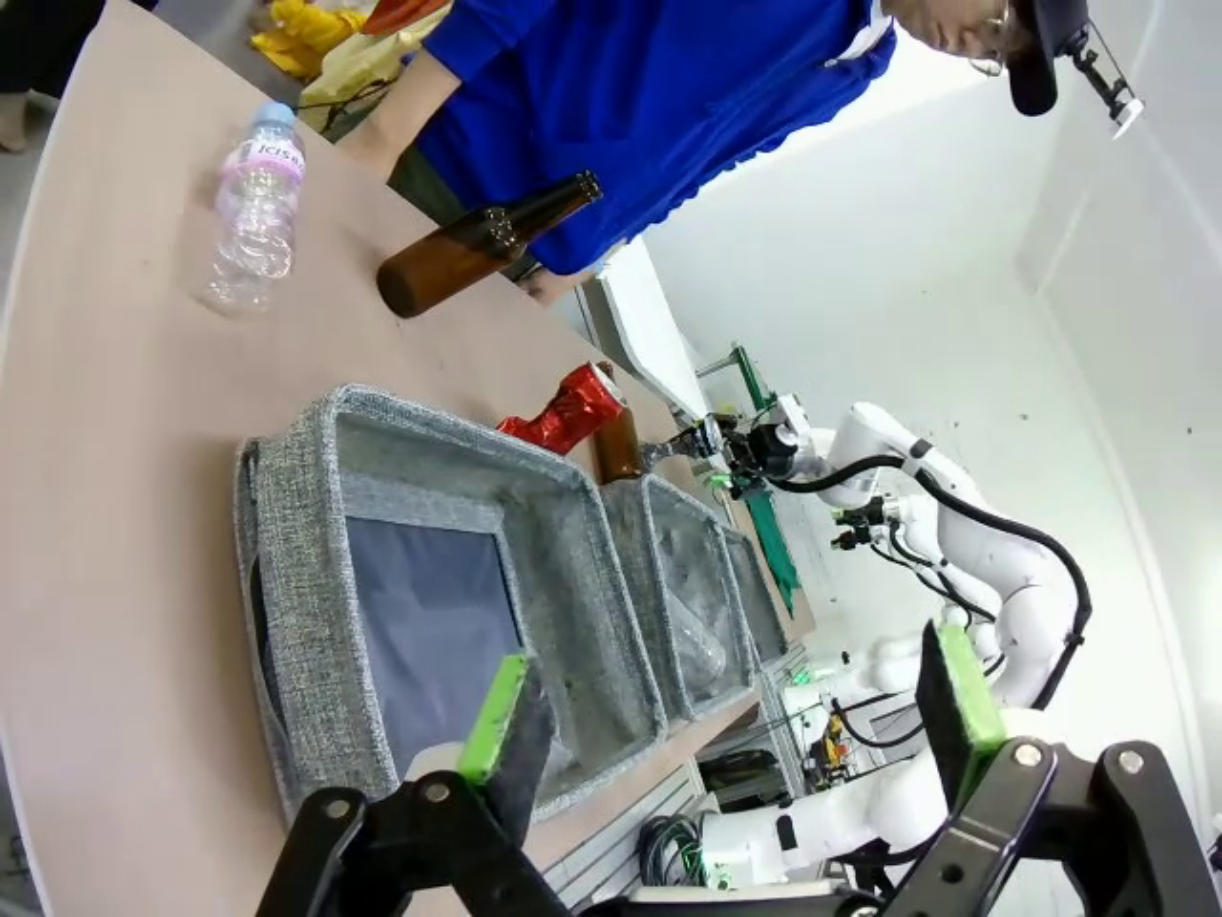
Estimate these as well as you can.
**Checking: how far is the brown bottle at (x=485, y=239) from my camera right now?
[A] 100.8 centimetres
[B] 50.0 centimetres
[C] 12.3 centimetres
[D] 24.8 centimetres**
B

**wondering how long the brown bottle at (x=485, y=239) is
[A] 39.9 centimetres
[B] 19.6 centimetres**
B

